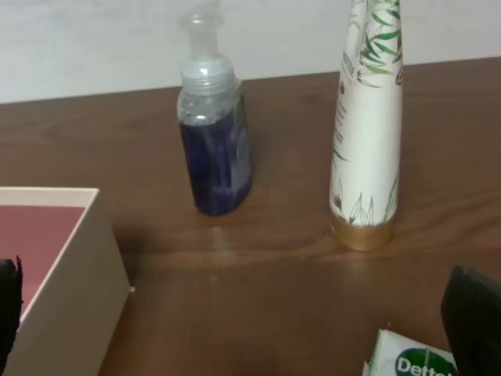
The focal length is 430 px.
Q: With one ping from a sonar on the camera, would it pick up the echo off the bottle at pixel (211, 108) after the one off the small green-and-white Dettol packet at pixel (407, 360)?
A: yes
Q: Towing the bottle at pixel (211, 108) and the small green-and-white Dettol packet at pixel (407, 360) away from the lens together, is the bottle at pixel (211, 108) the trailing one?
A: no
Q: If you listed the objects in the order a Hebrew reader scans a line, which comes first, the bottle at pixel (211, 108) or the small green-and-white Dettol packet at pixel (407, 360)?
A: the small green-and-white Dettol packet
Q: Which way, rightward or leftward in the camera's view, must the bottle at pixel (211, 108) be slid to knock into the small green-and-white Dettol packet at pixel (407, 360)?
A: rightward
